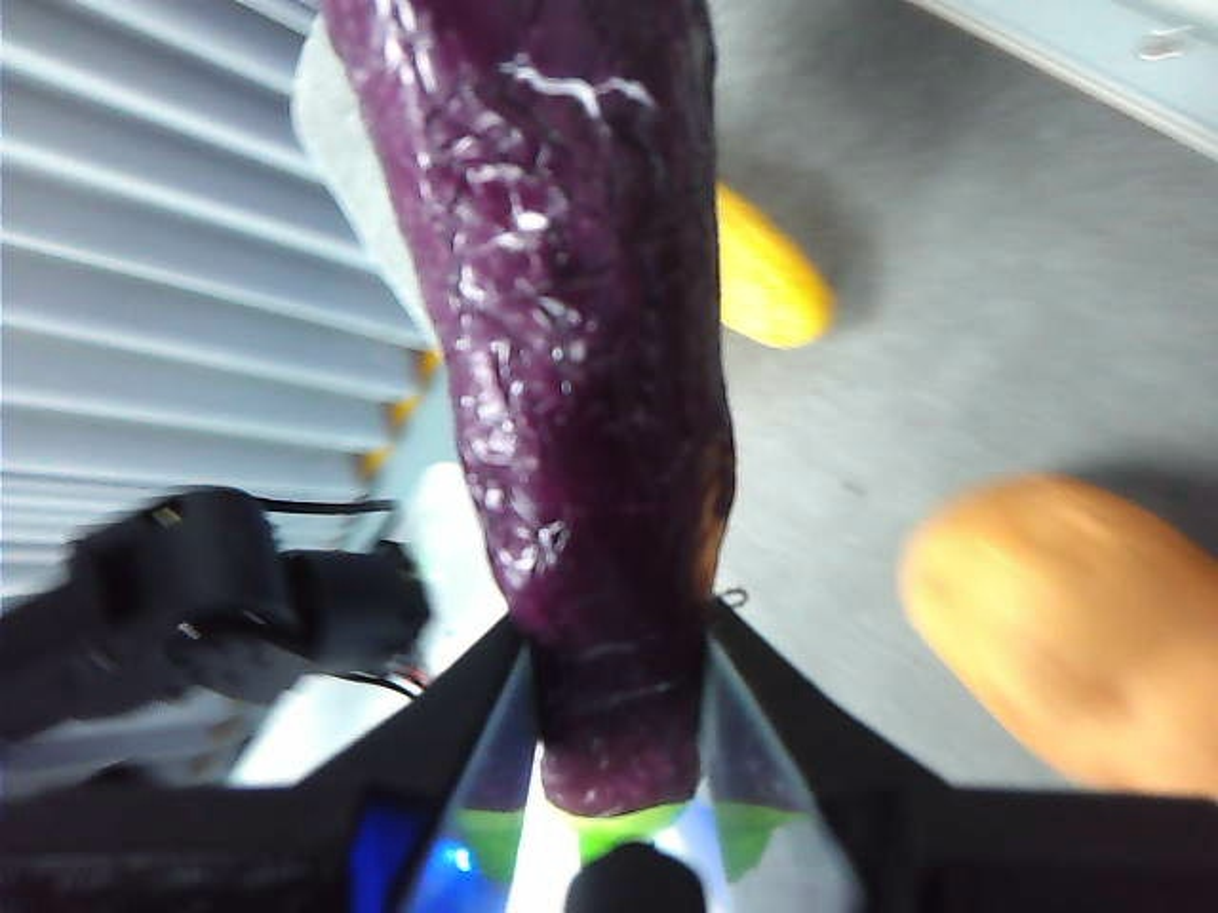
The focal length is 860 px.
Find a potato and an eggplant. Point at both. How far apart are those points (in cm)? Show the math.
Potato: pixel (1066, 628), depth ~ 18.8 cm
Eggplant: pixel (573, 322), depth ~ 8.6 cm
Difference in the image plane ~ 11.4 cm
Depth difference = 18.8 - 8.6 = 10.2 cm
Total distance = sqrt(difference in the image plane**2 + depth difference**2) = sqrt(11.4**2 + 10.2**2) = 15.3 cm
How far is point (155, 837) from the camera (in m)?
0.053
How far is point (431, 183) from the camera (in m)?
0.081
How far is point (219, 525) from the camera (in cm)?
36.6
